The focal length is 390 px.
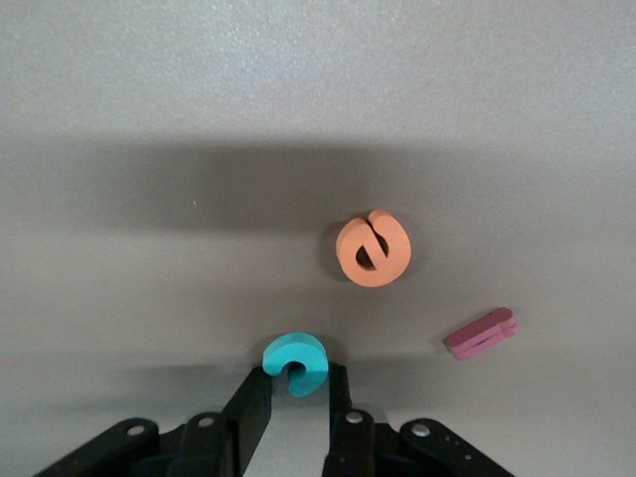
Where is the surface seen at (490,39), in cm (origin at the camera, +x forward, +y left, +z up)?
(12.2, -5.4, 6.5)

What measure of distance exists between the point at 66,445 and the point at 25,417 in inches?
0.76

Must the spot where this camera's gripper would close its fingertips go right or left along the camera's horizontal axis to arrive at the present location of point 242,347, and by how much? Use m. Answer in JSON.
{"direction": "left", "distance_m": 0.020}

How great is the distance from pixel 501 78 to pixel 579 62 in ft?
0.089

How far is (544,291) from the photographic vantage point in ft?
0.506

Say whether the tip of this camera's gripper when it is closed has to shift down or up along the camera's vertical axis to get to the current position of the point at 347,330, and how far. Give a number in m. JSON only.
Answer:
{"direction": "up", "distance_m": 0.028}

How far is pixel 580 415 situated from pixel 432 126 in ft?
0.504

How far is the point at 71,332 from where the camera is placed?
0.140 m

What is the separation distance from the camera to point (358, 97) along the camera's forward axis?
124 millimetres

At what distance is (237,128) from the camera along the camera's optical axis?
4.87 inches

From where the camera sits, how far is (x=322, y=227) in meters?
0.137

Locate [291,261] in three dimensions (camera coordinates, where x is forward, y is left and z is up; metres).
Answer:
(0.140, 0.011, -0.007)

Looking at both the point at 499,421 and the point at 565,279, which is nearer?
the point at 565,279

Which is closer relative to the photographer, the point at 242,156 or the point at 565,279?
the point at 242,156

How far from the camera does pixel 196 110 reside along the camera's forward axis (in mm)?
121

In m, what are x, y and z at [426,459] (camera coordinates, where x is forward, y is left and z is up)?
(0.099, -0.027, -0.056)

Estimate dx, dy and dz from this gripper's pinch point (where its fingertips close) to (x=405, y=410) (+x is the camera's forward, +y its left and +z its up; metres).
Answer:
(0.002, -0.047, -0.011)

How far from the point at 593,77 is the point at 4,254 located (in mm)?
208

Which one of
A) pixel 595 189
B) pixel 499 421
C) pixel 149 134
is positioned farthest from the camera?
pixel 499 421

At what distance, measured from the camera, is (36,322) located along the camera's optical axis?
0.451ft

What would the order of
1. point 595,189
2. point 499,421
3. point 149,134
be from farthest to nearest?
point 499,421 → point 595,189 → point 149,134

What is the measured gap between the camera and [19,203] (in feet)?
0.407

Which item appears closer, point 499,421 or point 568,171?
point 568,171

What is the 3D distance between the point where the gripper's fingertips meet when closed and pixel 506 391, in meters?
0.092

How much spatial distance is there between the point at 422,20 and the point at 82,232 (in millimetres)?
130

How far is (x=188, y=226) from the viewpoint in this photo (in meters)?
0.132
